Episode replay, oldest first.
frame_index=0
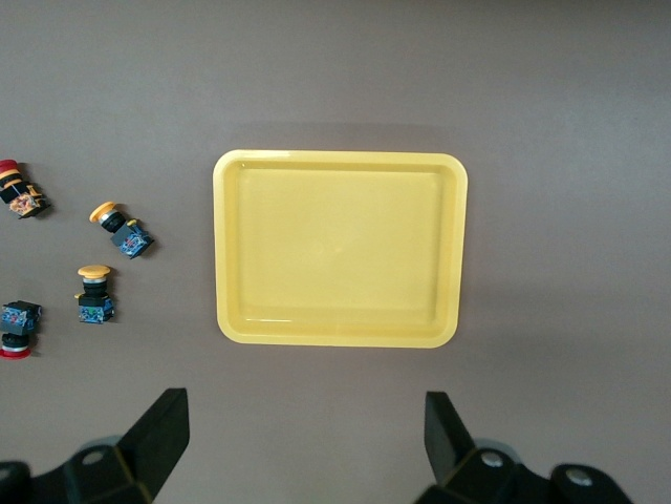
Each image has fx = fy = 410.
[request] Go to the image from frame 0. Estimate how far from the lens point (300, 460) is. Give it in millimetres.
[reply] 627 millimetres
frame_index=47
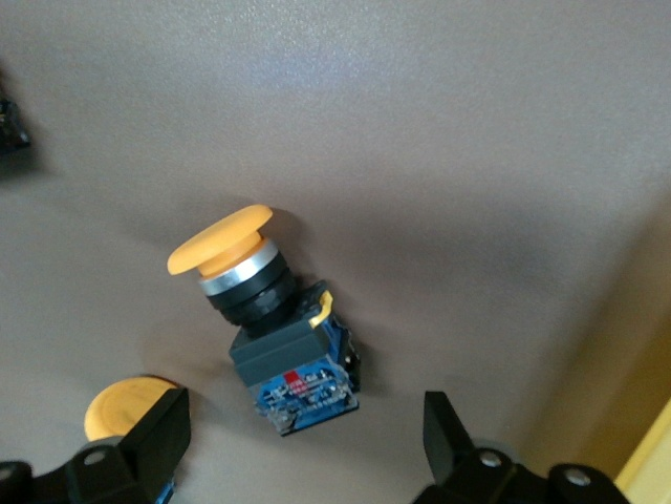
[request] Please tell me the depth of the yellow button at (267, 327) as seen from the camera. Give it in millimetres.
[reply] 137 millimetres
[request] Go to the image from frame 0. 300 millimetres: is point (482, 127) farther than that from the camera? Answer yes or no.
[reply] Yes
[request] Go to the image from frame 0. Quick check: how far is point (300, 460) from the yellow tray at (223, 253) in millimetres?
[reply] 344 millimetres
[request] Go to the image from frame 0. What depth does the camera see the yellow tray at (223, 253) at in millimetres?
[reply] 548 millimetres
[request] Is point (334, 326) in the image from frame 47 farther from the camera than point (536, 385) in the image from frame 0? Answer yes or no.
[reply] No
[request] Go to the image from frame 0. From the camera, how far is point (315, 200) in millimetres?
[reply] 561 millimetres
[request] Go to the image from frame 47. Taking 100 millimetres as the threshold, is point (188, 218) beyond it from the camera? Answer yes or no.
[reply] Yes
